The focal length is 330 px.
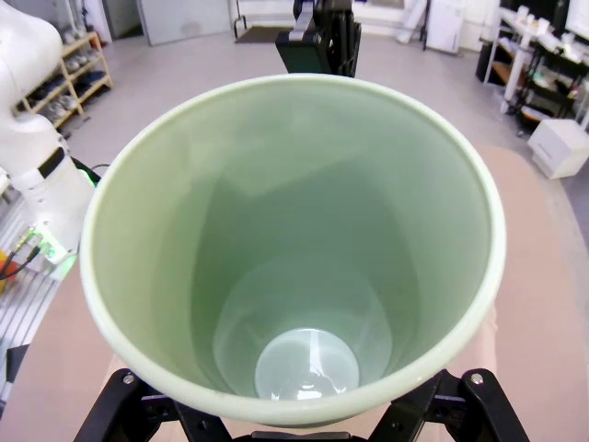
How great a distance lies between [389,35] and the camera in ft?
10.307

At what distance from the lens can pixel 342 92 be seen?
0.105 meters

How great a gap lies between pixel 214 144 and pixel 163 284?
0.051 m

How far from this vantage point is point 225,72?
2549 millimetres

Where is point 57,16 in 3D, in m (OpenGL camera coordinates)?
(-2.205, 1.942, -2.007)

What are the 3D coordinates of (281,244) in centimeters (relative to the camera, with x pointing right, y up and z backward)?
(-0.8, -0.7, -14.6)

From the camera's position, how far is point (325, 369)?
0.169m

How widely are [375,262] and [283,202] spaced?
0.045 m

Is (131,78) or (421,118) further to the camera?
(131,78)

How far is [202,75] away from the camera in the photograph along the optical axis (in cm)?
254.4

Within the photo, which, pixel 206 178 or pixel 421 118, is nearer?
pixel 421 118

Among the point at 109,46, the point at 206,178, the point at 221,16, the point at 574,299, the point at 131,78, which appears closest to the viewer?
the point at 206,178

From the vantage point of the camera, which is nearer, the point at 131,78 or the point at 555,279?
the point at 555,279

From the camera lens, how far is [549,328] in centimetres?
25.9

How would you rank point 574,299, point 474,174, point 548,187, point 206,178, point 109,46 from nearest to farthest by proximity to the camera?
point 474,174 → point 206,178 → point 574,299 → point 548,187 → point 109,46

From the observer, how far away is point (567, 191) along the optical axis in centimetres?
160.8

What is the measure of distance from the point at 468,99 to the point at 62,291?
273.9 centimetres

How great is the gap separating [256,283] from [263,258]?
0.047 feet

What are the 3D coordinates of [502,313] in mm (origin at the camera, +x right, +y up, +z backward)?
(199, -82, -277)

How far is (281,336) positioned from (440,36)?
360.3 centimetres

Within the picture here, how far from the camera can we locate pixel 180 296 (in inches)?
4.49

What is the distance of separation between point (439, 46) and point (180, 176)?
11.999ft

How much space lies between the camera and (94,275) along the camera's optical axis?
67 mm
